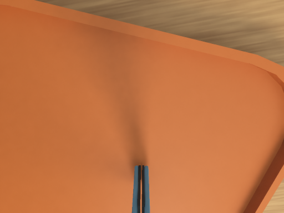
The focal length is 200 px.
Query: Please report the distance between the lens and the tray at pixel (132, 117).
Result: 14.3 cm.
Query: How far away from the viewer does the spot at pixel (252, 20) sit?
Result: 12.2 cm.
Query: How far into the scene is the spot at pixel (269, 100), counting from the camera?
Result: 13.7 cm.
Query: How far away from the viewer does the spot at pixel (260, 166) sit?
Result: 15.8 cm.
